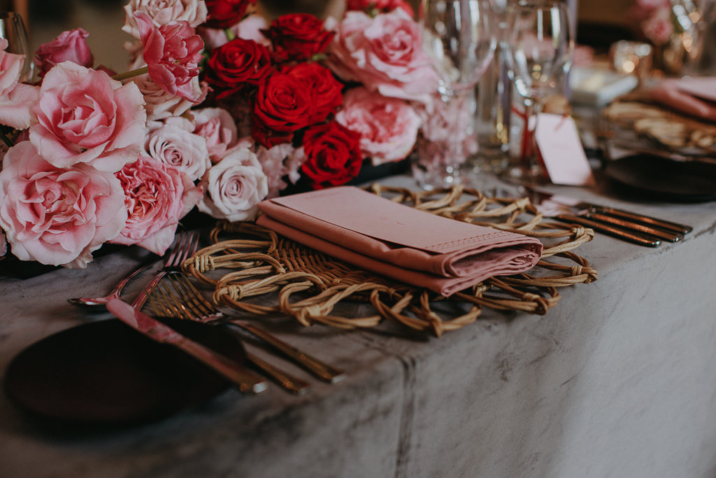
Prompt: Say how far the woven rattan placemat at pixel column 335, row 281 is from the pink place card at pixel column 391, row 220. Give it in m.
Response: 0.097m

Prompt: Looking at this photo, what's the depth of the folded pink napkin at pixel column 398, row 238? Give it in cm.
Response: 71.2cm

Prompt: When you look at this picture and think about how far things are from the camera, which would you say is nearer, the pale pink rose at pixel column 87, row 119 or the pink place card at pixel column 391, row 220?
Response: The pale pink rose

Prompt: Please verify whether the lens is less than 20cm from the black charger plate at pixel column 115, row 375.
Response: Nope

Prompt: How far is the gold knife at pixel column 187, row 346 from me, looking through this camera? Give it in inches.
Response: 22.7in

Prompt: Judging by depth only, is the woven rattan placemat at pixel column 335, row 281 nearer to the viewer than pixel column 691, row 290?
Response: Yep

